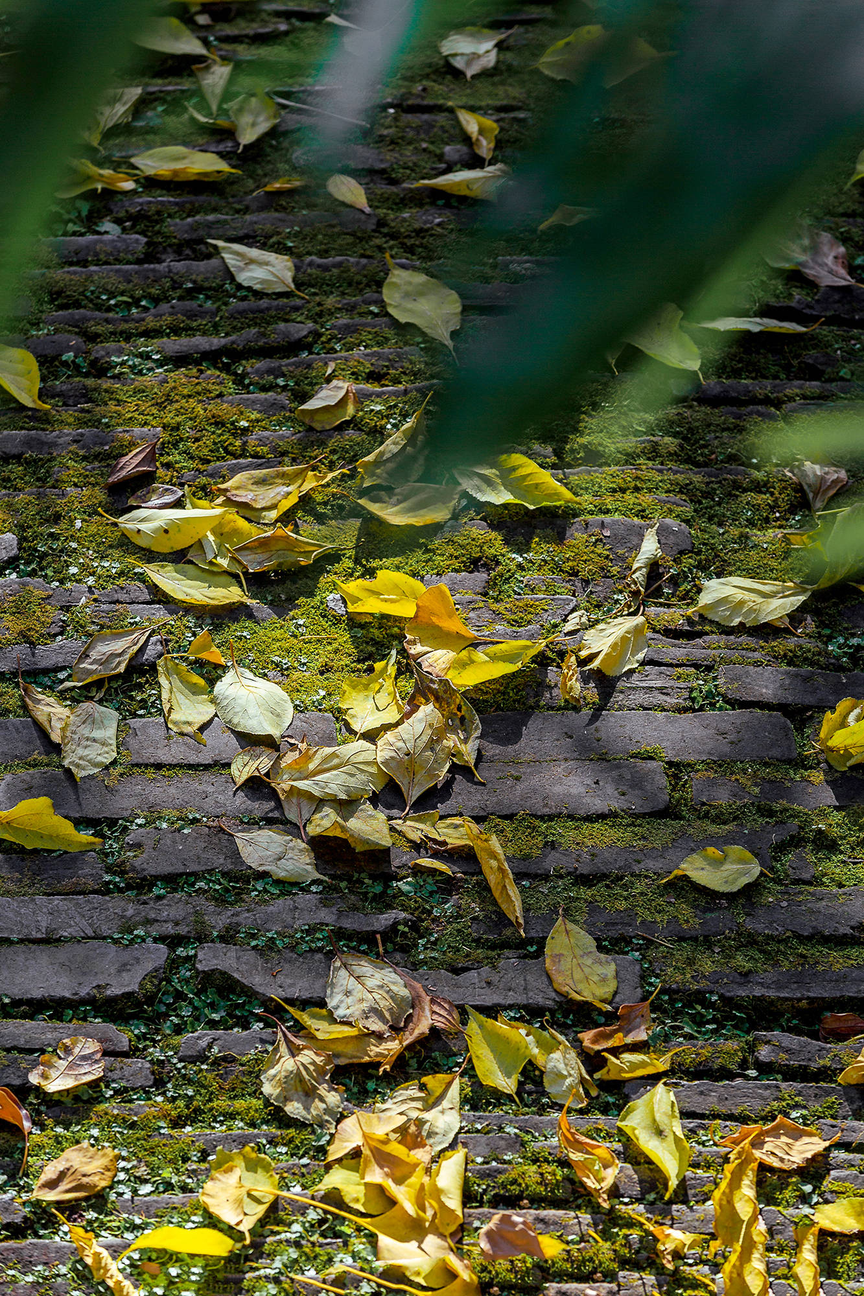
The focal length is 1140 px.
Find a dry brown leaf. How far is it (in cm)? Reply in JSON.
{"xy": [497, 873], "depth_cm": 62.8}
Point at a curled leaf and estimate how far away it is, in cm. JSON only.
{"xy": [750, 601], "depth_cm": 71.6}
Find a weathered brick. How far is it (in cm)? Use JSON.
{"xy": [445, 983], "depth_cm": 60.8}
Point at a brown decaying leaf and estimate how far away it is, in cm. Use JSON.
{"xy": [781, 1143], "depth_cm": 58.0}
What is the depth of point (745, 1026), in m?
0.61
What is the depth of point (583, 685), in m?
0.69
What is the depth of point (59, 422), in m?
0.78
